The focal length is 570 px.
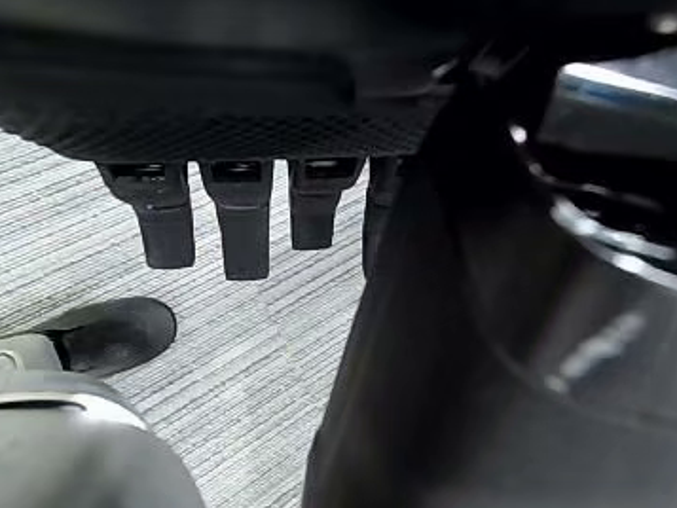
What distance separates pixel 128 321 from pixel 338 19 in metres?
0.57

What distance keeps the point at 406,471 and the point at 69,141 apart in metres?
0.07

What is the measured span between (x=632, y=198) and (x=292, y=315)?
612mm

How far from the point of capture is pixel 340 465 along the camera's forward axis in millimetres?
88

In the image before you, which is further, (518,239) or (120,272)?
(120,272)

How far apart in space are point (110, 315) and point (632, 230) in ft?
1.90

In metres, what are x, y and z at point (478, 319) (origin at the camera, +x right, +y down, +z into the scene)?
(0.015, 0.007, 0.064)

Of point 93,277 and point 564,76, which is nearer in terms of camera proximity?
point 564,76

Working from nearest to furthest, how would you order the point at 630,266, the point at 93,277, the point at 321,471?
the point at 630,266, the point at 321,471, the point at 93,277

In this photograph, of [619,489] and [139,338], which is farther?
[139,338]

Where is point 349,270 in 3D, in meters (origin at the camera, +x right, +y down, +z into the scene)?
(0.013, 0.019, 0.692)

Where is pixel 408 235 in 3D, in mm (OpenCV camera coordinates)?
(9, -2, 72)

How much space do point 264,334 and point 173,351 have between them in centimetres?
10.0

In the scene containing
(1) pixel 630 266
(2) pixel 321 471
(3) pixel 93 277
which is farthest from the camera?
(3) pixel 93 277

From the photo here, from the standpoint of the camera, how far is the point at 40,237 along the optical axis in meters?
0.55

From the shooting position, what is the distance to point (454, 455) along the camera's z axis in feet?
0.23

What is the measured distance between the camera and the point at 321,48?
0.196 feet

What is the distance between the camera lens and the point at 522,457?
6.7 centimetres

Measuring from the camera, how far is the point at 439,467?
0.07 meters

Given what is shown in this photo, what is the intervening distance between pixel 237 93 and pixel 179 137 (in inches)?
0.80

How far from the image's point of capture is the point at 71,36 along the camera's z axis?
2.29 inches

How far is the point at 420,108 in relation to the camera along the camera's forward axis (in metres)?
0.08

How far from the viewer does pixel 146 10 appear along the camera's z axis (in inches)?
2.19
